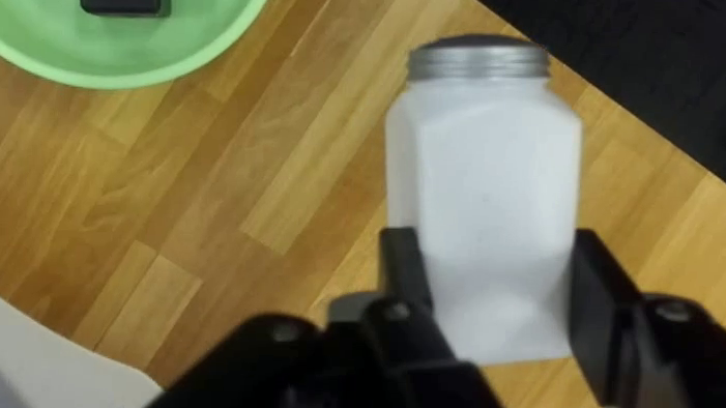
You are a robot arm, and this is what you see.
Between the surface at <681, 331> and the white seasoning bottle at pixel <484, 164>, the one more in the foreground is the surface at <681, 331>.
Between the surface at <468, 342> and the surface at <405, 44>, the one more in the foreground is the surface at <468, 342>.
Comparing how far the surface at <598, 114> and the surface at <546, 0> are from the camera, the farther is the surface at <546, 0>.
